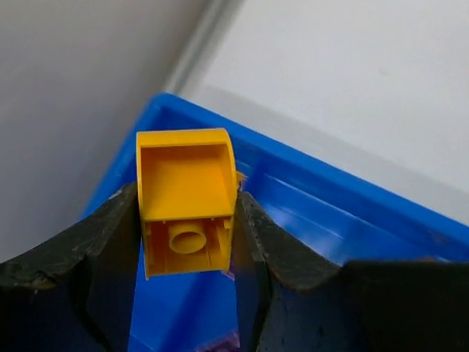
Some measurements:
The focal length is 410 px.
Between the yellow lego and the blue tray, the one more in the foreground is the yellow lego.
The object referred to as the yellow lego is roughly 5.2 centimetres long.
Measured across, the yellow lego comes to 3.1 centimetres.
